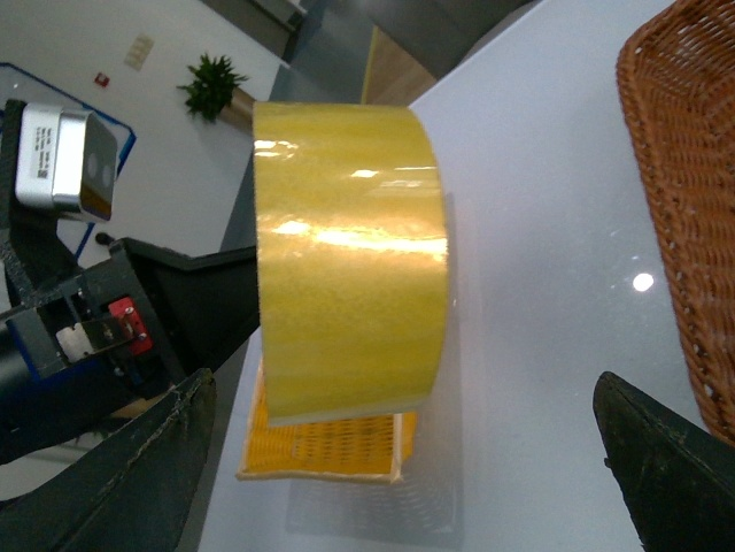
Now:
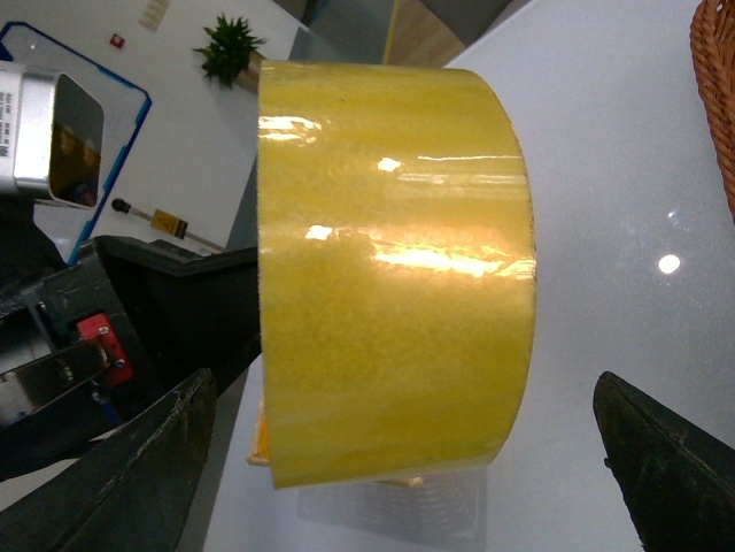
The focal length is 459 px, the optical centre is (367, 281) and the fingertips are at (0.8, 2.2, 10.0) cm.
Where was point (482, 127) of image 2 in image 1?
[411, 147]
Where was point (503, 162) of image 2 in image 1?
[425, 172]
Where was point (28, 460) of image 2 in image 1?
[58, 429]
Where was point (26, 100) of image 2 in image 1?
[63, 134]
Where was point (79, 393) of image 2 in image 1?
[106, 367]
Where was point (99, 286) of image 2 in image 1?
[126, 275]
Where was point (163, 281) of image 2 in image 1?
[172, 275]
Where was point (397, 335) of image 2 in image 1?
[358, 295]
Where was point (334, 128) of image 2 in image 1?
[307, 147]
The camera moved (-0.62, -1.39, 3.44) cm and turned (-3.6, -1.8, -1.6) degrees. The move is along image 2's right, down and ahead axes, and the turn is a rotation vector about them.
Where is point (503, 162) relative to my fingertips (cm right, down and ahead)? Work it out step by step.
Match in image 1: (425, 172)
Lens distortion: small
Without the rotation = (425, 172) rotated by (3.6, 1.8, 1.6) degrees = (444, 142)
Disparity in x = 444 - 503 = -59 px
Pixels from centre = 444 - 367 = 77 px
Depth = (focal length * move right - pixels from centre * move ahead) / disparity = (459 * (-0.62) - 77 * 3.44) / (-59) = (-284.58 - 264.88) / (-59) = -549.46 / (-59) = 9.3 cm
Right of the camera = (x - centre x) * depth / focal length = (503 - 367) * 9.3 / 459 = 2.8 cm
Down from the camera = (y - centre y) * depth / focal length = (162 - 281) * 9.3 / 459 = -2.4 cm
Offset = (right, down, depth) - fingertips = (2.8, -2.4, 9.3) - (0.8, 2.2, 10.0) = (2.0, -4.6, -0.7) cm
Would closing now pinch that exact spot? no
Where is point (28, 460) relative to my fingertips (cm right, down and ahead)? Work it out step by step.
Match in image 1: (58, 429)
Lens distortion: small
Without the rotation = (58, 429) rotated by (3.6, 1.8, 1.6) degrees = (80, 387)
Disparity in y = 387 - 460 = -73 px
Pixels from centre = 387 - 281 = 106 px
Depth = (focal length * move down - pixels from centre * move ahead) / disparity = (459 * (-1.39) - 106 * 3.44) / (-73) = (-638.01 - 364.64) / (-73) = -1002.65 / (-73) = 13.7 cm
Right of the camera ≈ -10.3 cm
Down from the camera ≈ 5.4 cm
Offset = (right, down, depth) - fingertips = (-10.3, 5.4, 13.7) - (0.8, 2.2, 10.0) = (-11.1, 3.2, 3.7) cm
Would closing now pinch that exact spot? no
